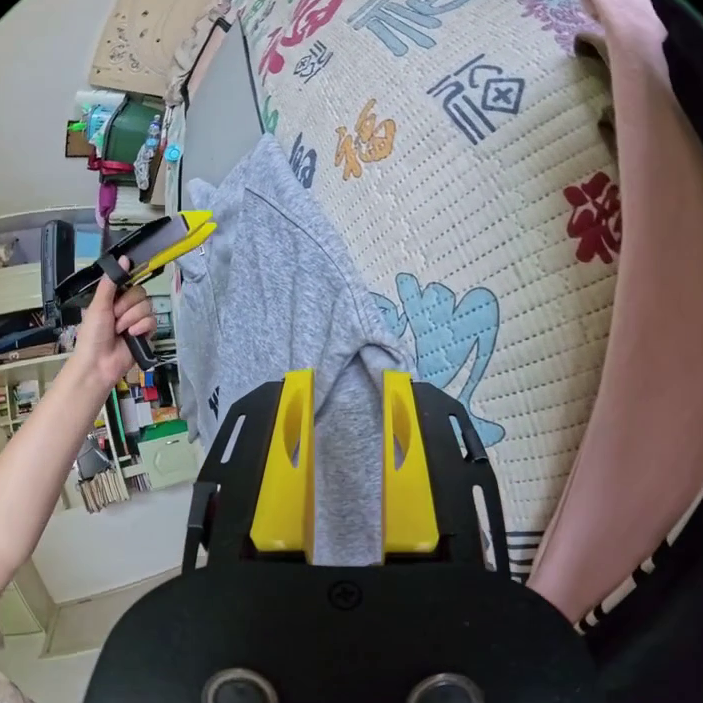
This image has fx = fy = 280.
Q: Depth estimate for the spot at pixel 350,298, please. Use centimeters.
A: 24.4 centimetres
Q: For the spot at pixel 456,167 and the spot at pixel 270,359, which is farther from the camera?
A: The spot at pixel 270,359
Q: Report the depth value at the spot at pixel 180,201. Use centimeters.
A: 81.2 centimetres
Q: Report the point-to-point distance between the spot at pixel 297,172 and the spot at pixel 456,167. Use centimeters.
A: 20.9 centimetres
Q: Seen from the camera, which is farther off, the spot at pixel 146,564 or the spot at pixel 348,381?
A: The spot at pixel 146,564
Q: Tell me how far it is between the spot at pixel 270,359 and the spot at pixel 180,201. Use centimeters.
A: 86.2 centimetres
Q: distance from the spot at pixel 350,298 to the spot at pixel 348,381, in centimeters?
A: 7.4 centimetres
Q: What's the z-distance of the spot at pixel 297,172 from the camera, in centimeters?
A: 30.8 centimetres
